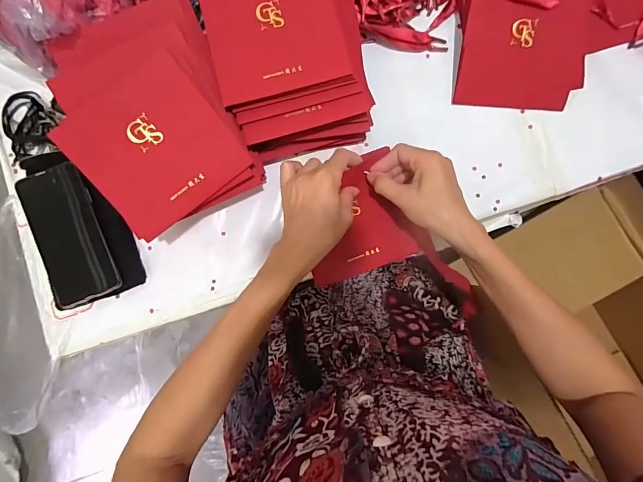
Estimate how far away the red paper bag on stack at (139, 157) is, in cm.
37.1
